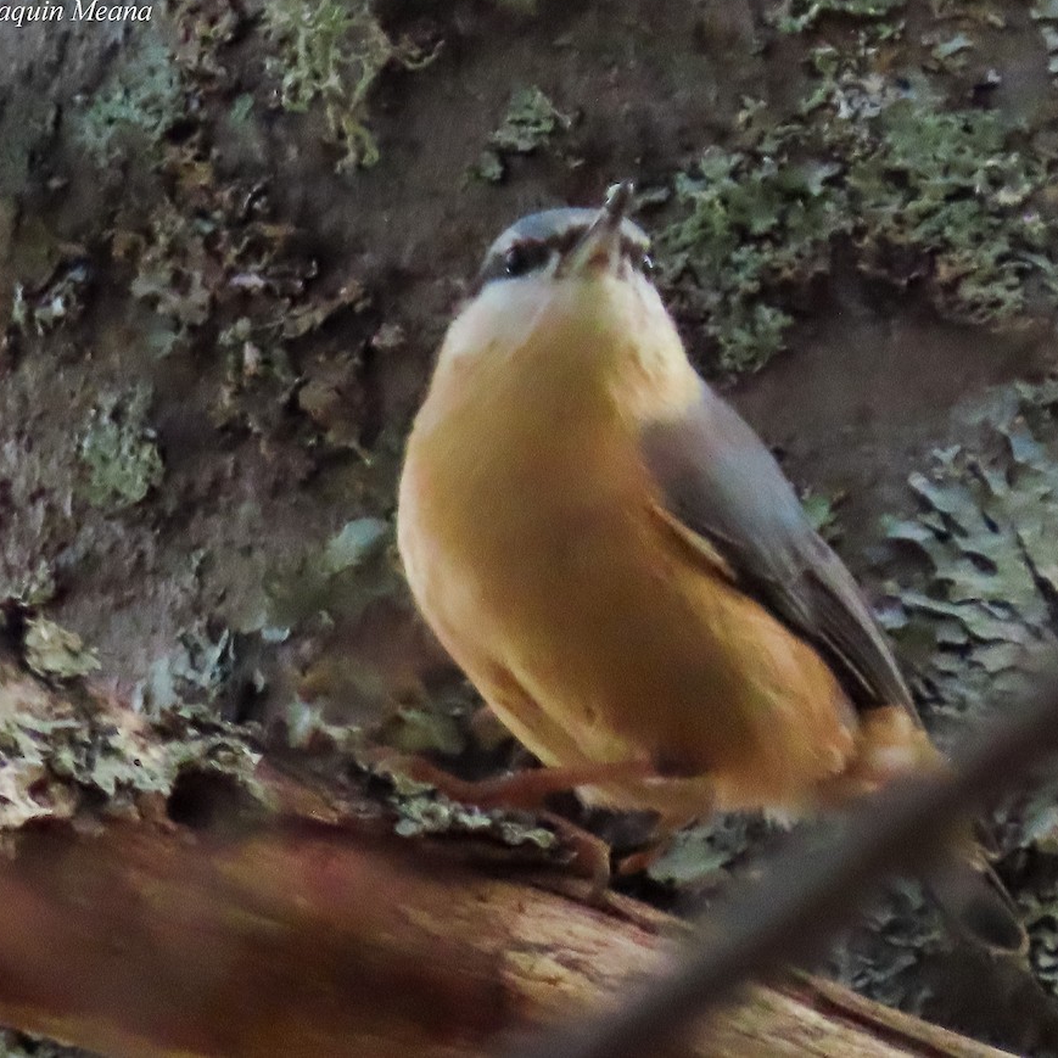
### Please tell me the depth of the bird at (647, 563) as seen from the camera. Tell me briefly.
The bird at (647, 563) sits about 298 mm away.

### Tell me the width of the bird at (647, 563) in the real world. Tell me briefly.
52 mm wide.

